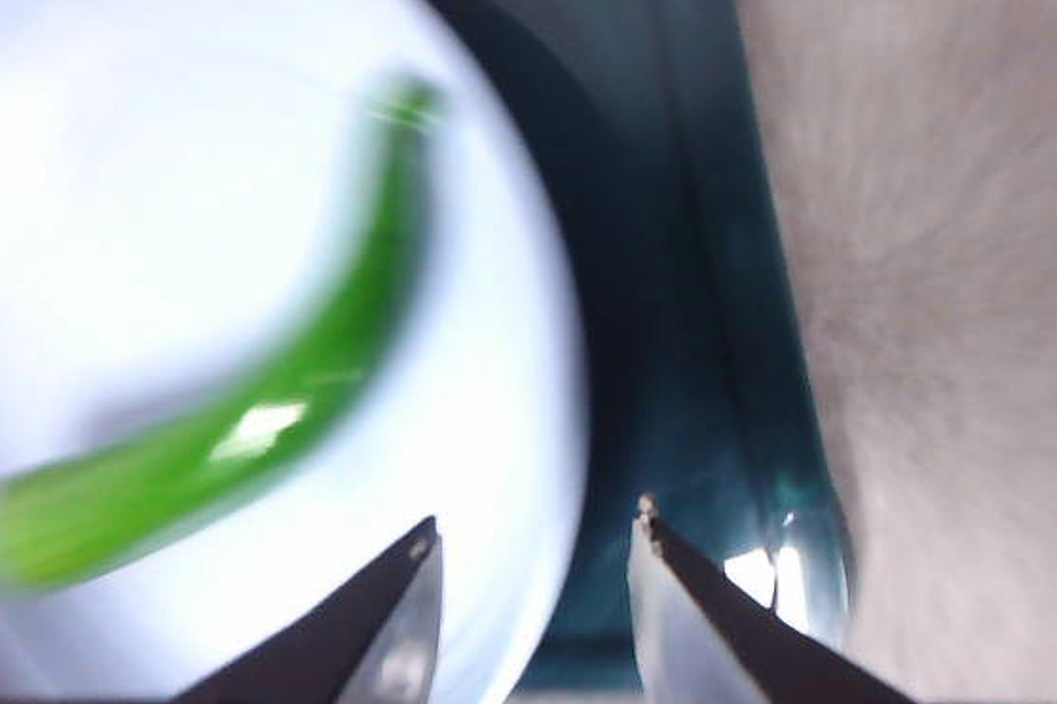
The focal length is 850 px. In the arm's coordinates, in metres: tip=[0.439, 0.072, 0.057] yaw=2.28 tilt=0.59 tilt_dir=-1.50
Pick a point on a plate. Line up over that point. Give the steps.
Plate: at (141, 90)
Going straight down, the gripper lands at: (633, 499)
Gap right in the image ≈ -0.110 m
Gap up in the image ≈ 0.087 m
Image right, in the arm's axes = (cos(yaw), sin(yaw)) = (cos(2.28), sin(2.28)) = (-0.651, 0.759)
Image up, in the arm's axes = (-sin(yaw), cos(yaw)) = (-0.759, -0.651)
Move = gap right × image right + gap up × image up = -0.110 × (-0.651, 0.759) + 0.087 × (-0.759, -0.651) = (0.006, -0.140) m
New position = tip + move = (0.439, 0.072) + (0.006, -0.140) = (0.445, -0.068) m
Distance to move = √(0.006² + (-0.140)²) = 0.140 m
Lined up before moving (within 0.02 m)? 0.140 ≥ 0.02, so no
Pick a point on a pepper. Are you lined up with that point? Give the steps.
Pepper: at (61, 522)
Going straight down, the gripper lands at: (633, 499)
Gap right in the image ≈ -0.125 m
Gap up in the image ≈ -0.012 m
Image right, in the arm's axes = (cos(yaw), sin(yaw)) = (cos(2.28), sin(2.28)) = (-0.651, 0.759)
Image up, in the arm's axes = (-sin(yaw), cos(yaw)) = (-0.759, -0.651)
Move = gap right × image right + gap up × image up = -0.125 × (-0.651, 0.759) + (-0.012) × (-0.759, -0.651) = (0.090, -0.087) m
New position = tip + move = (0.439, 0.072) + (0.090, -0.087) = (0.529, -0.015) m
Distance to move = √(0.090² + (-0.087)²) = 0.125 m
Lined up (within 0.02 m)? 0.125 ≥ 0.02, so no
